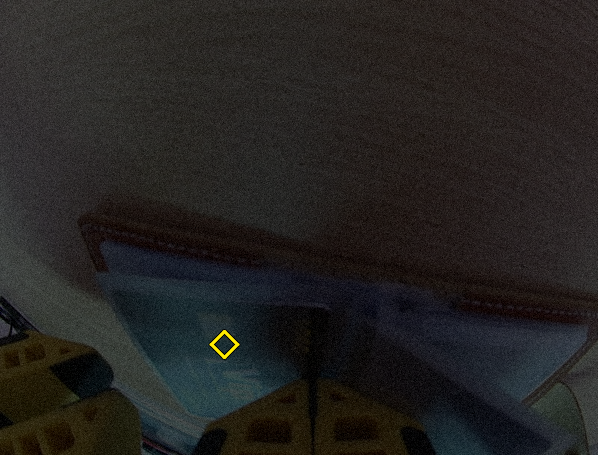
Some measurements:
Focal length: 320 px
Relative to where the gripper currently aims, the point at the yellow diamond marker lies 2.4 cm to the left and 2.3 cm up.
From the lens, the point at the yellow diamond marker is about 7.8 cm away.
